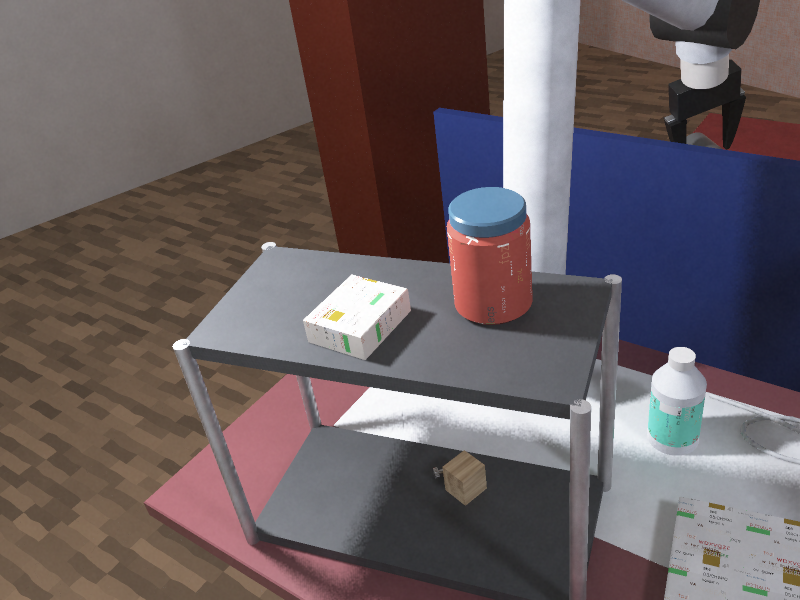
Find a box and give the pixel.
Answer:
[357, 316]

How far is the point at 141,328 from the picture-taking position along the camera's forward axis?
2531 mm

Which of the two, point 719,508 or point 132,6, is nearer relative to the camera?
point 719,508

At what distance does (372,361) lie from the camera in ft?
2.35

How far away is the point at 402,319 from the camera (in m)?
0.76

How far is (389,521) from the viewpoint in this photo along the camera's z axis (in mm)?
929

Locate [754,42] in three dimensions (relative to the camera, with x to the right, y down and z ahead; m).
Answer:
(1.549, -1.125, 3.381)

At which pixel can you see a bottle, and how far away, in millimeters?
(676, 404), 928 millimeters

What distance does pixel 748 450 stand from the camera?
0.97m

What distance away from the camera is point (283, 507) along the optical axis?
3.172 ft

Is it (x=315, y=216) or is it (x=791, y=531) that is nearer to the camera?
(x=791, y=531)

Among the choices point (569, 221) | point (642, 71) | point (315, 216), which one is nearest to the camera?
point (569, 221)

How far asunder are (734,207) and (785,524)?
1.606 feet

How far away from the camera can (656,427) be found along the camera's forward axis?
0.97 meters

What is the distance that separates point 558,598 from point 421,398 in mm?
373

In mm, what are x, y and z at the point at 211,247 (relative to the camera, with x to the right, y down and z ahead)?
(-708, -197, 2906)

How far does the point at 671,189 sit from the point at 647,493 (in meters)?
0.49

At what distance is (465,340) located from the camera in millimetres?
724

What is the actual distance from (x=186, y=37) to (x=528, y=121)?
2763mm
